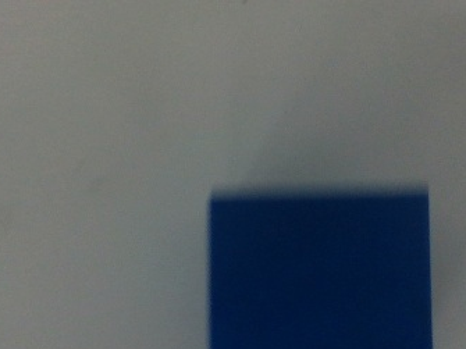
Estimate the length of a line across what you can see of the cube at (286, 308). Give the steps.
Actual size ≈ 4.8 cm
Edges: (208, 309), (429, 307)
Apparent size = √((429 - 208)² + (309 - 307)²) = 221 px
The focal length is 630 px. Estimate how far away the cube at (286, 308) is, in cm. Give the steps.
Distance from the camera = focal length × actual size / apparent size = 630 × 4.8 / 221 = 13.7 cm
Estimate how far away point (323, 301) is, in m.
0.137
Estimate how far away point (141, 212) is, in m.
0.189
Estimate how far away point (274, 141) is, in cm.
18.8
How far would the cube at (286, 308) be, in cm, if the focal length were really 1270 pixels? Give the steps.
Distance from the camera = focal length × actual size / apparent size = 1270 × 4.8 / 221 = 27.6 cm
